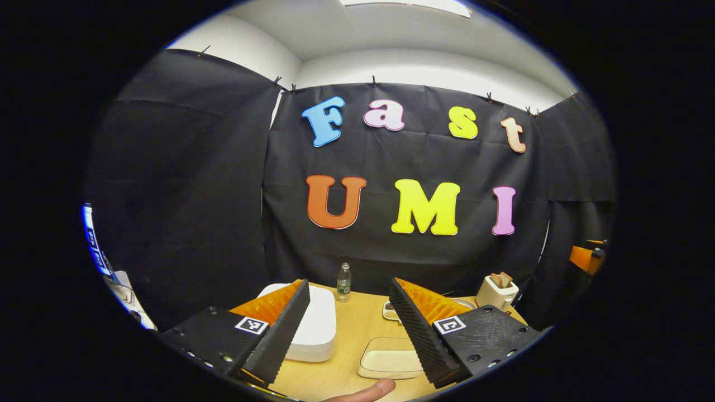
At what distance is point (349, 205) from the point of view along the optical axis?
846mm

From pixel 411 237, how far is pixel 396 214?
146mm

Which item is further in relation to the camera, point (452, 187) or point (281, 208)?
point (281, 208)

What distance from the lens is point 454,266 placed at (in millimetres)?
753

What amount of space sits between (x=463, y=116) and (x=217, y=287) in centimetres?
168.6

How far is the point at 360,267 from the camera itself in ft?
2.70

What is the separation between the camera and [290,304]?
0.09 meters

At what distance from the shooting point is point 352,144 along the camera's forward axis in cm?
85.1

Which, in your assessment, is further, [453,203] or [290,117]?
[290,117]

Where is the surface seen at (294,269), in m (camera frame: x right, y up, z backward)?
(-0.345, -0.413, -0.897)

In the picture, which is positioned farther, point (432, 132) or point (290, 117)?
point (290, 117)

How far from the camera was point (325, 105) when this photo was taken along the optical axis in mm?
855

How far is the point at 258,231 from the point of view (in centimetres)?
88.5

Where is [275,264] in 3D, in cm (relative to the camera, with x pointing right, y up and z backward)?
(-47.9, -40.5, -92.0)

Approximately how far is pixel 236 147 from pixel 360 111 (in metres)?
0.69

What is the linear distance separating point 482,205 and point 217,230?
52.10 inches

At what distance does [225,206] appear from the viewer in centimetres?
71.6

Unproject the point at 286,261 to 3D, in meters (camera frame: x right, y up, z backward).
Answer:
(-0.395, -0.366, -0.906)

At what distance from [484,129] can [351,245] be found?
100.6 centimetres

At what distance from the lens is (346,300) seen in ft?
2.20

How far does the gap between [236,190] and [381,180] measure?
73.2cm
